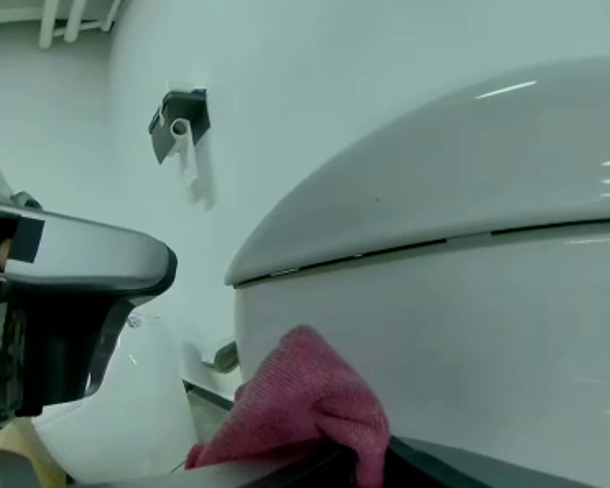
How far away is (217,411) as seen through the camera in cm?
106.5

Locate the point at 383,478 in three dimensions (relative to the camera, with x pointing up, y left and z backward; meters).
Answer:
(-0.092, -0.027, -0.067)

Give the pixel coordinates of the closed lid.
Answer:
(561,155)

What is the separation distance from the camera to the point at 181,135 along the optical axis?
0.641 metres

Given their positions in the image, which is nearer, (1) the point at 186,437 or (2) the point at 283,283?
(2) the point at 283,283

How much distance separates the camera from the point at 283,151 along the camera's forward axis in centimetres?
51.4

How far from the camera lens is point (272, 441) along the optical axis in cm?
8.3

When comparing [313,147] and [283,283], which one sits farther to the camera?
[313,147]

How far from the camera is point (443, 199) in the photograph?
0.070 meters

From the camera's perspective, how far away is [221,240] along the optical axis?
72.5cm

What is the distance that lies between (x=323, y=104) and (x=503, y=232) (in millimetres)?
448

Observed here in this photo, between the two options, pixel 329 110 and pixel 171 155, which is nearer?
pixel 329 110

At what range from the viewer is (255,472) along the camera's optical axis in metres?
0.058

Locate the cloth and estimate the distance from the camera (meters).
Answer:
[313,411], 0.084 meters

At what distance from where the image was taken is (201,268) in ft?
2.772

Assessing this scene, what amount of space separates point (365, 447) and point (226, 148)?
0.686 m

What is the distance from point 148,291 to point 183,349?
136.5 cm

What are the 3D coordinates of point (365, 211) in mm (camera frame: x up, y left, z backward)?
(12, -21, -87)

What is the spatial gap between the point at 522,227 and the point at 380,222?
4.5 cm
